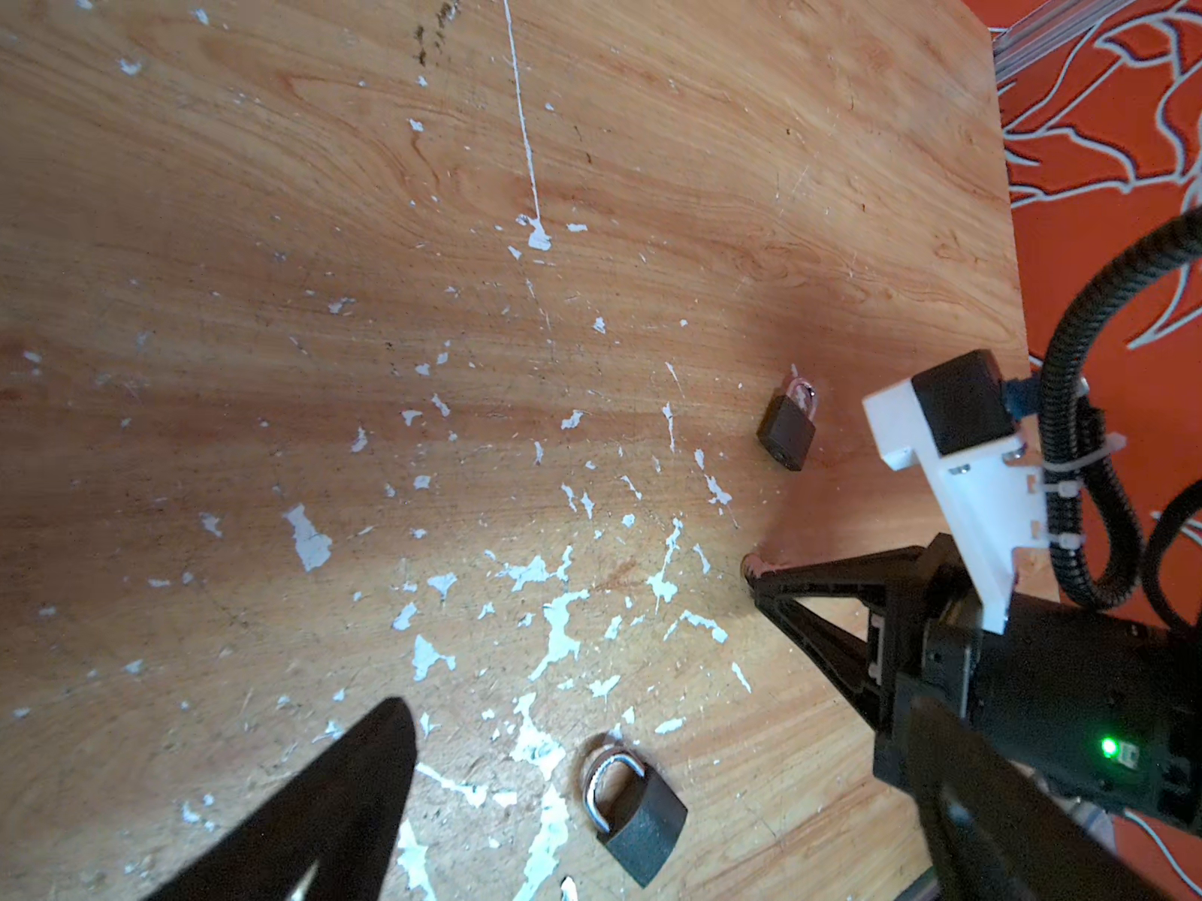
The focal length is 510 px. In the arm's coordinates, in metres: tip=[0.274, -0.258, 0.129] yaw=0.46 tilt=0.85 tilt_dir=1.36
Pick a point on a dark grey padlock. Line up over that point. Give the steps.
Dark grey padlock: at (647, 812)
Spot straight below the gripper: (468, 625)
Error right in the image ≈ 0.072 m
Error up in the image ≈ -0.075 m
Image right, in the arm's axes = (cos(yaw), sin(yaw)) = (cos(0.46), sin(0.46)) = (0.896, 0.444)
Image up, in the arm's axes = (-sin(yaw), cos(yaw)) = (-0.444, 0.896)
Move = error right * image right + error up * image up = 0.072 * (0.896, 0.444) + (-0.075) * (-0.444, 0.896) = (0.098, -0.035) m
Target = tip + move = (0.274, -0.258) + (0.098, -0.035) = (0.372, -0.293) m
Length of the move = sqrt(0.098^2 + (-0.035)^2) = 0.104 m
Already lined up (within 0.02 m)? 0.104 >= 0.02, so no
